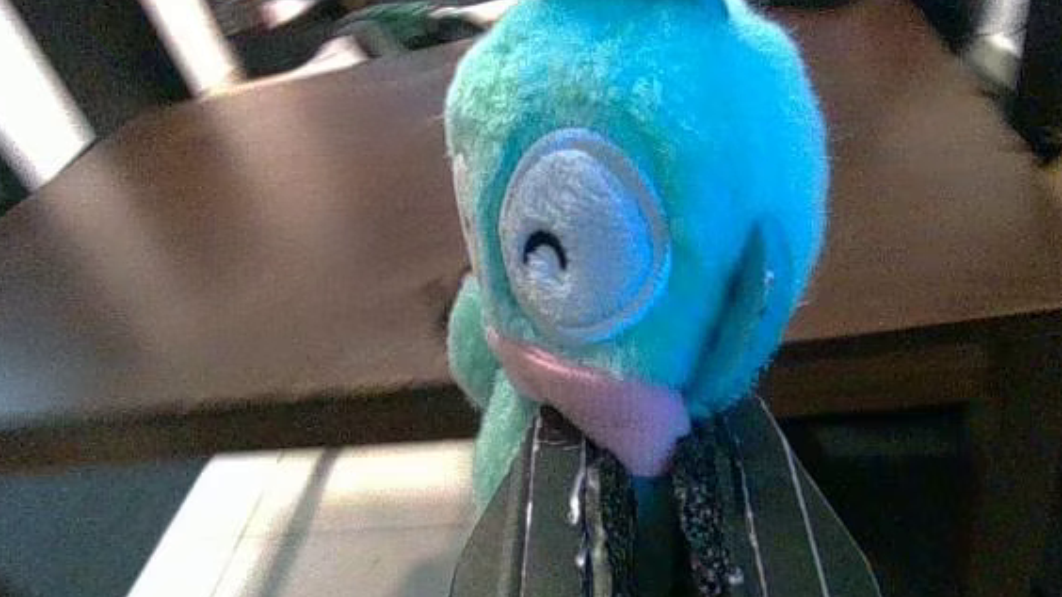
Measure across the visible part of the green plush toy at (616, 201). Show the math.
True span ≈ 4.0 cm
Opposite edges: (461, 203), (824, 200)
Span in pixels = √((824 - 461)² + (203 - 200)²) = 363 px
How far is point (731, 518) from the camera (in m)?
0.07
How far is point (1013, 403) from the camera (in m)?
0.38
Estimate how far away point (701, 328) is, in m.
0.08
